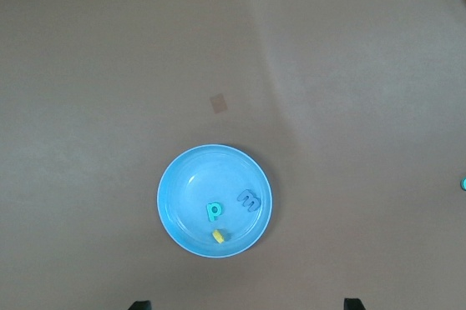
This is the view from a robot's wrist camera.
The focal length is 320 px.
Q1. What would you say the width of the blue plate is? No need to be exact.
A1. 198 millimeters

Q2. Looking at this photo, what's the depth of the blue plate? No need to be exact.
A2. 572 millimeters

